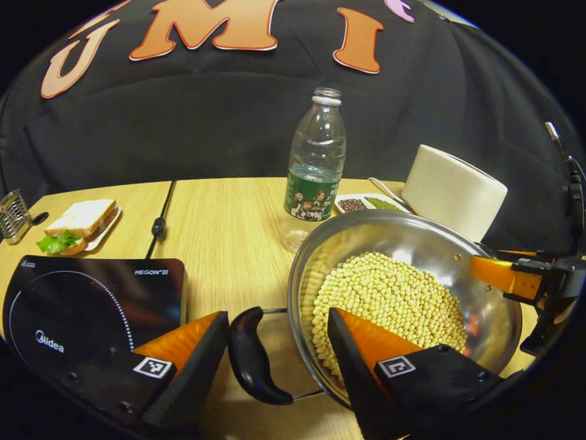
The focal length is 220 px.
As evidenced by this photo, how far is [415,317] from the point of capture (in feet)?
0.598

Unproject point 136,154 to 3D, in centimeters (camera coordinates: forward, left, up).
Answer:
(40.1, 38.9, 19.1)

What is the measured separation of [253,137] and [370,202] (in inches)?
12.70

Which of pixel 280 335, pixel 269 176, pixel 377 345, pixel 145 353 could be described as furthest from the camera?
pixel 269 176

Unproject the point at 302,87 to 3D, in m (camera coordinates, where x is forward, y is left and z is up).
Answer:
(0.413, -0.032, 0.358)

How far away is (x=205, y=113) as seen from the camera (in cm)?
40.3

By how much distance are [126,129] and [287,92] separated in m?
0.411

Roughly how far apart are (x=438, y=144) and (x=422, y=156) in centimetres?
46.8

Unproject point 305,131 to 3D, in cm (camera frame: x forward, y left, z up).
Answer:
(20.3, -1.4, 10.5)

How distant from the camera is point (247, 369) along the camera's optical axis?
0.090 metres

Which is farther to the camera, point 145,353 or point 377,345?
point 377,345

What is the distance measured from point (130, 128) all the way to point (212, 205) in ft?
1.091

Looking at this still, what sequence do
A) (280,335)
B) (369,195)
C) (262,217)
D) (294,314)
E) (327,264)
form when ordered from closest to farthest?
(294,314), (280,335), (327,264), (262,217), (369,195)

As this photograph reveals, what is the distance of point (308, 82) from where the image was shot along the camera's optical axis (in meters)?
0.406

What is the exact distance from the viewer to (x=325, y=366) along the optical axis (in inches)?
5.03

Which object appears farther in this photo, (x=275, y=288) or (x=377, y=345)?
(x=275, y=288)

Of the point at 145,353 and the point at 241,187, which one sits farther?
the point at 241,187

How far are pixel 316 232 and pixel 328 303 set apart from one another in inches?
3.20

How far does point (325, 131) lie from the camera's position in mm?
194

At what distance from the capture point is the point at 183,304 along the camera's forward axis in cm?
14.0

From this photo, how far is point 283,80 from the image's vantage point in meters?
0.395

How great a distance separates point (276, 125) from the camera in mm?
471

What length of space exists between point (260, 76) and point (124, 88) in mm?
337
